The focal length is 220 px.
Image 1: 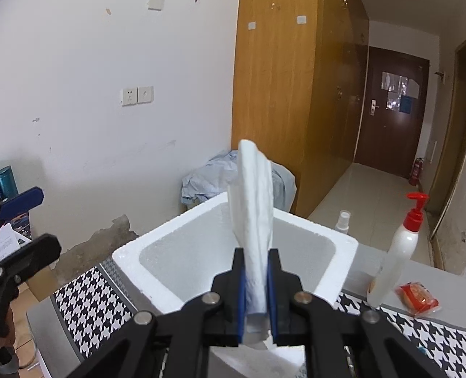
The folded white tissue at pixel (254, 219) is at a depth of 11.1 cm.
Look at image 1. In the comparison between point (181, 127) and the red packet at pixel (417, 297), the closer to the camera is the red packet at pixel (417, 297).
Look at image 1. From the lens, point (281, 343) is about 6.5 cm away.
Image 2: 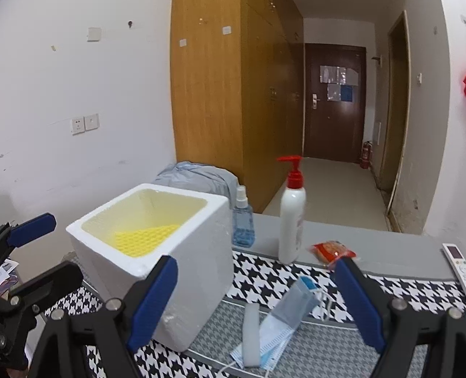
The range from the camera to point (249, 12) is 121.1 cm.
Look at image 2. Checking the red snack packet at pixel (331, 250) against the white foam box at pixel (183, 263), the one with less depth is the white foam box.
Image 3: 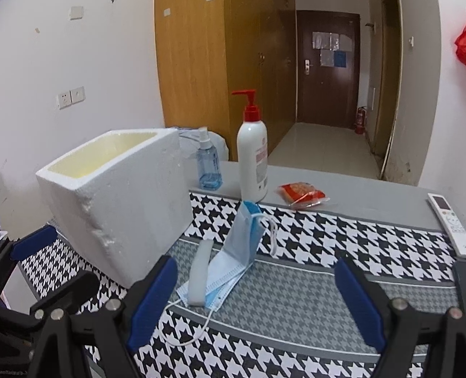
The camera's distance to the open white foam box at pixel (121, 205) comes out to 22.9 cm.
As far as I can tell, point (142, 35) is 123.0 cm from the camera.
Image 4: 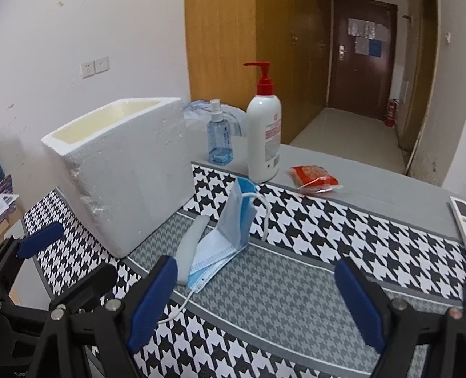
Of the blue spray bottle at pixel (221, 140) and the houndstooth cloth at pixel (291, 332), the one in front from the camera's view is the houndstooth cloth.
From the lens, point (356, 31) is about 240.2 cm away.
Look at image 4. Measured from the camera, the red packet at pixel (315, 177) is 33.8 cm away.
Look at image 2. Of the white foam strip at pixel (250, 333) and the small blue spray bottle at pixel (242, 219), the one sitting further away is the small blue spray bottle.
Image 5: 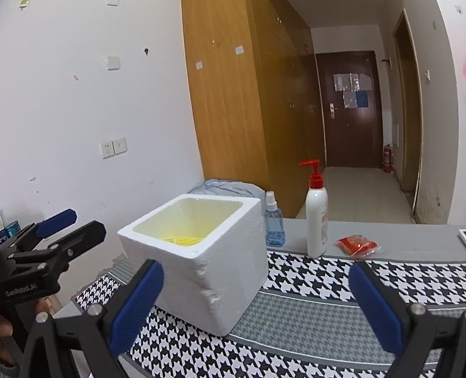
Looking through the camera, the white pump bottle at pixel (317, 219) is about 39.9 cm away.
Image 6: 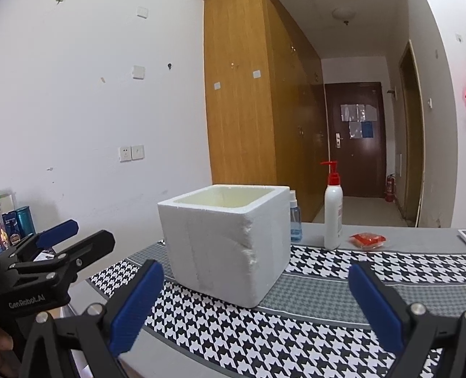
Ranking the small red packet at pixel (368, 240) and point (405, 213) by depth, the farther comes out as point (405, 213).
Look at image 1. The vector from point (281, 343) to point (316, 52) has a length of 142.0 cm.
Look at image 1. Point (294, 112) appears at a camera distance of 129.4 cm.
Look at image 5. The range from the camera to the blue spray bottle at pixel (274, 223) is 49.1 cm.
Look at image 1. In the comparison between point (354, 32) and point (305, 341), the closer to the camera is point (305, 341).
